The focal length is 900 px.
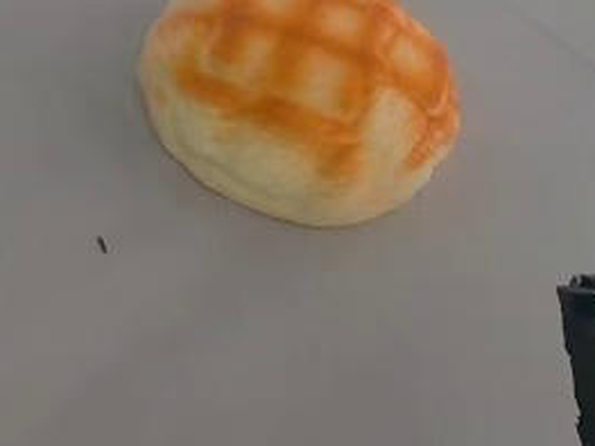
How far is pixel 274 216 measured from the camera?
10.17 inches

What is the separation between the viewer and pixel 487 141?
0.309 meters

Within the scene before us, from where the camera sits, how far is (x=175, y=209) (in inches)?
9.78

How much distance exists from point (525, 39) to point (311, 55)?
129 mm

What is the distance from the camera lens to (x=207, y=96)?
246 millimetres

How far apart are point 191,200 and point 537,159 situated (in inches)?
4.97

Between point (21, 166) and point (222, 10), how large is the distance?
73 millimetres

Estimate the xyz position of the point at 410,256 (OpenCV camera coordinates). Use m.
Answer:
(0.032, 0.010, 0.266)

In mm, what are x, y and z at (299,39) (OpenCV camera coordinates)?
(0, -52, 256)

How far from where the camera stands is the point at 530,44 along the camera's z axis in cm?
35.2

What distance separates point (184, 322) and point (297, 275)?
3.8cm

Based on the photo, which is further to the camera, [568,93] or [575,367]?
[568,93]

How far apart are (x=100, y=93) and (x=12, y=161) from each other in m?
0.039

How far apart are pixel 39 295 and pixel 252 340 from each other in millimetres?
56

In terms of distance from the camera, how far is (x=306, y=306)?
0.243 m

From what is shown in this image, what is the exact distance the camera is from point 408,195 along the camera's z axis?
0.892 ft

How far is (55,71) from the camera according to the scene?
26.4cm

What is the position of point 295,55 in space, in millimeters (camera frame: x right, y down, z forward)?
(-1, -47, 253)

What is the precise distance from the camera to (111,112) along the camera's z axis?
0.262 meters
